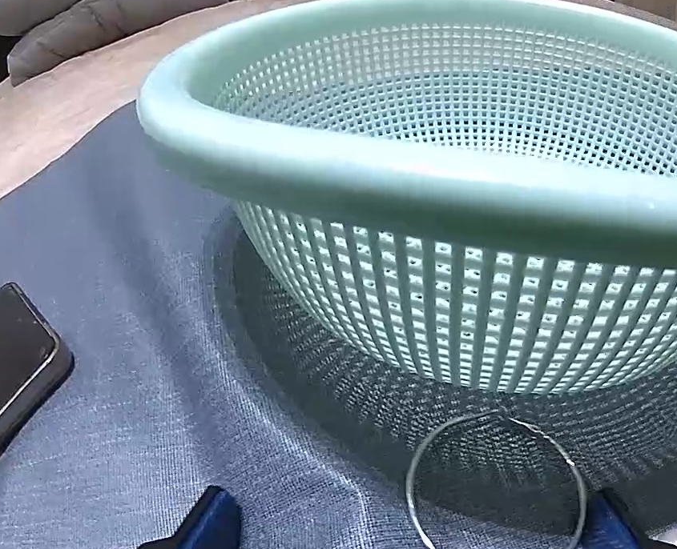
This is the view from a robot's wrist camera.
The additional distance from the camera to point (x=34, y=304), beyond point (x=438, y=427), is 7.0 cm.
Point (x=34, y=304) lies at a distance from point (x=438, y=427) of about 17.9 cm.
The distance from the camera to point (x=112, y=28) comes out to 100.7 cm.
When point (x=126, y=49) and point (x=42, y=301) are compared by distance to the camera, the closer is point (x=42, y=301).
The straight-line distance between point (x=112, y=28) and point (x=42, y=301) is 111.2 cm.
As the crow flies, point (x=305, y=466) to point (x=376, y=474) is 1.8 cm.
From where the picture was taken, point (x=376, y=474) is about 11.2 cm away.
